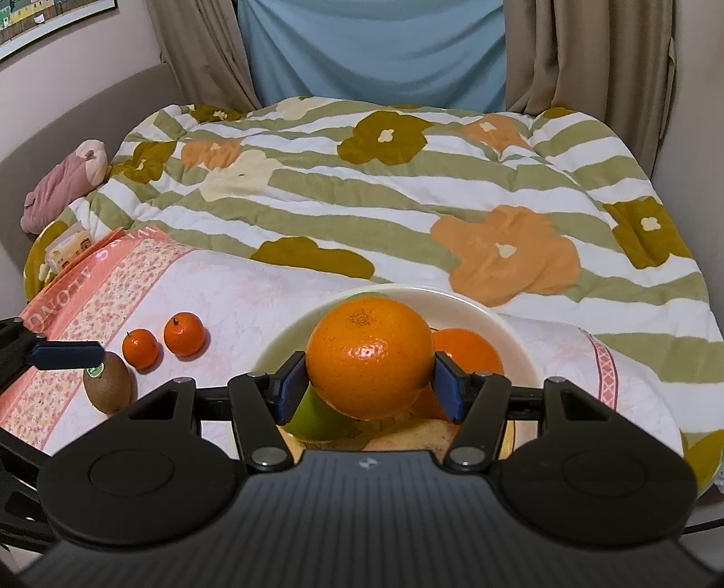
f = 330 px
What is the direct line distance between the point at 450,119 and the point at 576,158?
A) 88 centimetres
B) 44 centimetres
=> B
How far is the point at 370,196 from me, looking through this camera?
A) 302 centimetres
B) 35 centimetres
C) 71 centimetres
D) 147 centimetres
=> C
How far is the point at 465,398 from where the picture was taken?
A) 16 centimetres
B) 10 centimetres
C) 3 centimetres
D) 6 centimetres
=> B
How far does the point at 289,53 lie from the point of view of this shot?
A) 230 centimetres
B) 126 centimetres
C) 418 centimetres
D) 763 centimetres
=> B
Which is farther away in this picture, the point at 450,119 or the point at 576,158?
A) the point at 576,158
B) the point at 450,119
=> B
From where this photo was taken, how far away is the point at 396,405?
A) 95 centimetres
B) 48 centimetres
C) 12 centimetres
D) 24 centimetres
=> C
